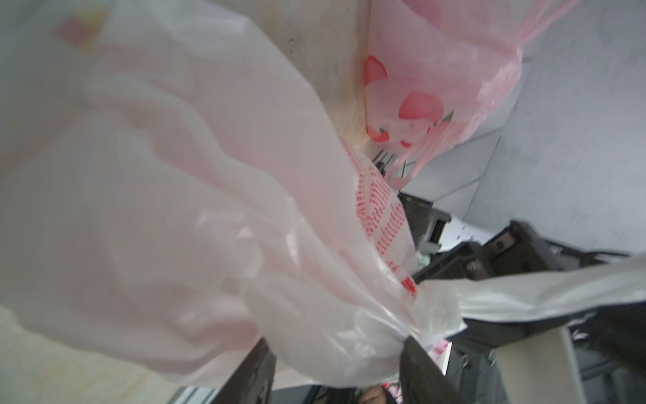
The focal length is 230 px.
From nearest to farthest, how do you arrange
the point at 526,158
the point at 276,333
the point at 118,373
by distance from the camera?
the point at 276,333 → the point at 118,373 → the point at 526,158

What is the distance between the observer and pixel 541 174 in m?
0.523

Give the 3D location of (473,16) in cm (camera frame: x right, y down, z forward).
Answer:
(14.9, -18.9, 23.3)

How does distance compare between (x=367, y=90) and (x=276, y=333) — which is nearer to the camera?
(x=276, y=333)

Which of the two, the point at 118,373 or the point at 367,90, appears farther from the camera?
the point at 367,90

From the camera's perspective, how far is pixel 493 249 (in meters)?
0.172

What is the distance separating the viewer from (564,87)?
1.435ft

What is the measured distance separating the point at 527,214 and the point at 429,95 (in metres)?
0.505

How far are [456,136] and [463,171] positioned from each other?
13.25 inches

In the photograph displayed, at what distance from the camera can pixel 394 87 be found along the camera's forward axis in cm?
28.0

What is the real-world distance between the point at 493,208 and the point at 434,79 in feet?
1.620

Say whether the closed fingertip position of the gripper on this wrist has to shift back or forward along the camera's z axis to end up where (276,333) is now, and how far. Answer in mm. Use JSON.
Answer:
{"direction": "back", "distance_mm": 19}

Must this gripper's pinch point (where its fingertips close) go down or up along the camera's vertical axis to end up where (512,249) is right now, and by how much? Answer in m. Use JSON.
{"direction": "up", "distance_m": 0.025}

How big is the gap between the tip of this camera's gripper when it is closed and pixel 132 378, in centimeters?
16.1

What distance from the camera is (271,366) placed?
8.7 centimetres

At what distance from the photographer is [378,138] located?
360 mm

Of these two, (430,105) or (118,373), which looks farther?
(430,105)

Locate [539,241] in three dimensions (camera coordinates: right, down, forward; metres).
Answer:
(0.144, 0.018, 0.155)

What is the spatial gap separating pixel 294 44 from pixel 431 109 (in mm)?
185

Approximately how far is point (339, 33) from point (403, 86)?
97mm

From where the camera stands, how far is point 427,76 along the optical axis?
25.9cm

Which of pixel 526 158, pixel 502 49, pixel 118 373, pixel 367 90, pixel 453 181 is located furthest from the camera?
pixel 453 181

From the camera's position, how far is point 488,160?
56.4cm

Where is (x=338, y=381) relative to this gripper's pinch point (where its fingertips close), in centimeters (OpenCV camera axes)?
(0.3, 0.4, -1.7)

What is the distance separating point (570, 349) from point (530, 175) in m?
0.551

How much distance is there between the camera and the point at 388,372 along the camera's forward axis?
8.4 centimetres

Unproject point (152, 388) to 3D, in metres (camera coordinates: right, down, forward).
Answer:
(-0.137, 0.127, 0.174)
